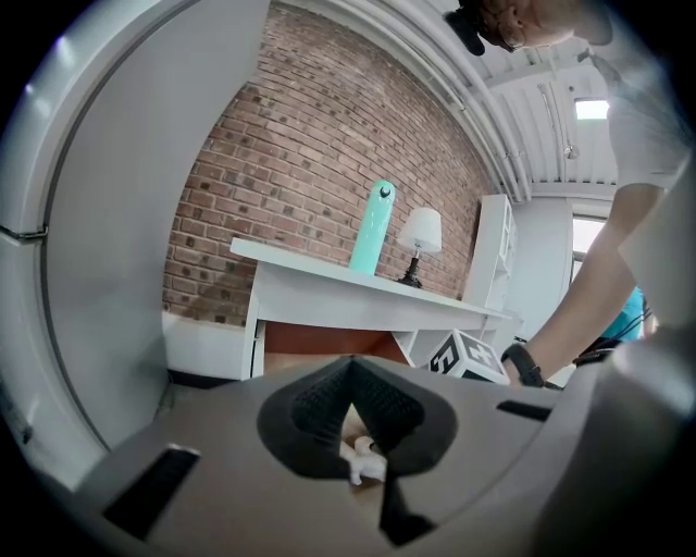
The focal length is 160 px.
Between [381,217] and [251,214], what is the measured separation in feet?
1.730

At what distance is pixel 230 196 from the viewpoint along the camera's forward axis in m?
0.520

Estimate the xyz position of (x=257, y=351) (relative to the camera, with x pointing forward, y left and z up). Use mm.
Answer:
(184, 117, -95)

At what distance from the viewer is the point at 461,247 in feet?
4.509

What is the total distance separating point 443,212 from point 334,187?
922mm

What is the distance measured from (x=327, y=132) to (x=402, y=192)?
546mm

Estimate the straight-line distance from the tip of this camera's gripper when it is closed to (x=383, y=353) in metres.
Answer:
0.294

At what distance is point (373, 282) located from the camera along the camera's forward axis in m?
0.183

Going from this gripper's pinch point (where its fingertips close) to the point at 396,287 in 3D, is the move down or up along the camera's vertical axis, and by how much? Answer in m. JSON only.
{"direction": "up", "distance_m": 0.041}

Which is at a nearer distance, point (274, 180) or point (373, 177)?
point (274, 180)

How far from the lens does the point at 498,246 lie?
120.9 centimetres

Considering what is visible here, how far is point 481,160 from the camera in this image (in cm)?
141.9

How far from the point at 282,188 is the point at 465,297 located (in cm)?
173.6

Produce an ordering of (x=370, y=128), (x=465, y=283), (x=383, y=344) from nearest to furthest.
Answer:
(x=383, y=344), (x=370, y=128), (x=465, y=283)

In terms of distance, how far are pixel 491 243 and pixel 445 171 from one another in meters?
0.813

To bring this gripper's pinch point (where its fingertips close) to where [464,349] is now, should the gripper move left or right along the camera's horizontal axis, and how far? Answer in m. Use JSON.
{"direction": "right", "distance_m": 0.107}

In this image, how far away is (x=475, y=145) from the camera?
130.7cm

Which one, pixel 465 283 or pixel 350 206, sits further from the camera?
pixel 465 283

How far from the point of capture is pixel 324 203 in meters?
0.713

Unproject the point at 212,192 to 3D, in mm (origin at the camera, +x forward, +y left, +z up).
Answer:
(483, 528, 334)

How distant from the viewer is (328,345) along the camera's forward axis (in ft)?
1.120

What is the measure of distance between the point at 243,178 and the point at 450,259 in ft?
5.085

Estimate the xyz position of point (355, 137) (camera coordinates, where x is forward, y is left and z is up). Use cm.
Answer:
(70.2, -3.2, 73.5)

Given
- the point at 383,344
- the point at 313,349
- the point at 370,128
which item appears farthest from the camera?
the point at 370,128

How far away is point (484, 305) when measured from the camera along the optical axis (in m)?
1.249

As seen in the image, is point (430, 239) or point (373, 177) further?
point (373, 177)

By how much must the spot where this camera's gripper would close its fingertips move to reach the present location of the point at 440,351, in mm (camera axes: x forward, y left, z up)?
(63, -103, -36)
